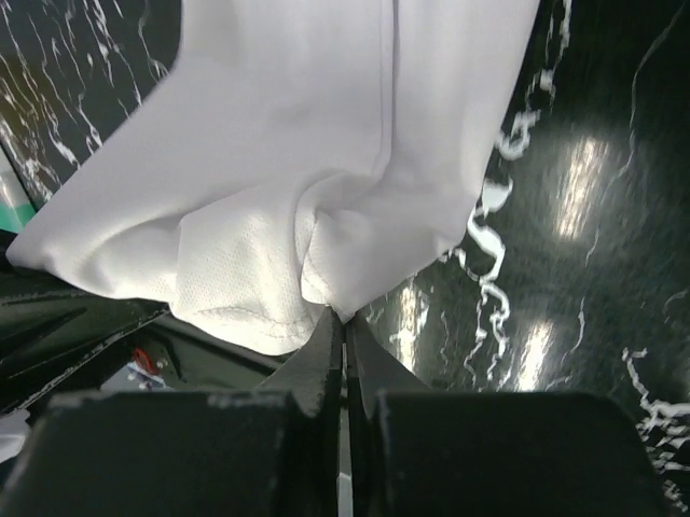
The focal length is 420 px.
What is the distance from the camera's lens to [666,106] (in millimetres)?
166

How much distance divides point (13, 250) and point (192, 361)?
38.2 centimetres

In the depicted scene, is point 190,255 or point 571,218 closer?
point 190,255

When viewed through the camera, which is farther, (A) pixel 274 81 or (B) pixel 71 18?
(B) pixel 71 18

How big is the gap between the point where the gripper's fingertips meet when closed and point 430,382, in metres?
0.201

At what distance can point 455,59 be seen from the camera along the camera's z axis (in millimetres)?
188

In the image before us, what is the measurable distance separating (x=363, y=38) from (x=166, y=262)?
0.138 meters

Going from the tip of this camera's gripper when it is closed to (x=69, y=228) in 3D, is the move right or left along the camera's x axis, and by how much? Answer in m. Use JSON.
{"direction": "left", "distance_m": 0.103}

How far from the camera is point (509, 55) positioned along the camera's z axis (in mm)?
178

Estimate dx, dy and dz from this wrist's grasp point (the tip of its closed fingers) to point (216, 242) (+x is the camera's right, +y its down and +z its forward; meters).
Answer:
(-0.045, -0.027, -0.001)

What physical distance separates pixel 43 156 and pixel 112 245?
35.4cm

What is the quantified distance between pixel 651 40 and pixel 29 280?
247 mm

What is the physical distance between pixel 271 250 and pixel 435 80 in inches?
4.61

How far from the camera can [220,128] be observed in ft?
0.794

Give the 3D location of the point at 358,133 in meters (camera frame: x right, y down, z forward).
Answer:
(0.005, -0.068, 0.221)

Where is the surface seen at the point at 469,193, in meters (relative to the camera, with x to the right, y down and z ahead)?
(0.063, -0.036, 0.220)

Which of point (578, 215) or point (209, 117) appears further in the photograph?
point (209, 117)

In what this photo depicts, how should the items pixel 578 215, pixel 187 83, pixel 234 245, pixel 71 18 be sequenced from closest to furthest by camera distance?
pixel 234 245, pixel 578 215, pixel 187 83, pixel 71 18

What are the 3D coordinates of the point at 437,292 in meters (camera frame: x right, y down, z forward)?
(0.057, 0.019, 0.274)

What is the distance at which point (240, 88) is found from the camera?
24.5cm

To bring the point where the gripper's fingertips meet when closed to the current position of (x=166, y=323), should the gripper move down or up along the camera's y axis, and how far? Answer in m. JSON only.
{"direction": "down", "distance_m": 0.051}

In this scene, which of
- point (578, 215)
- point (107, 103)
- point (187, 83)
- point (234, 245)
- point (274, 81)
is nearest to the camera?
point (234, 245)

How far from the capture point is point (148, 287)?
0.525ft

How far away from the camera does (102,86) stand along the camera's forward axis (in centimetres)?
32.0

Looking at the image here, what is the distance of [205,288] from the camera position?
0.151 meters

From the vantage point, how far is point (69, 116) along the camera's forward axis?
1.185 ft

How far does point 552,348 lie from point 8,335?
0.877ft
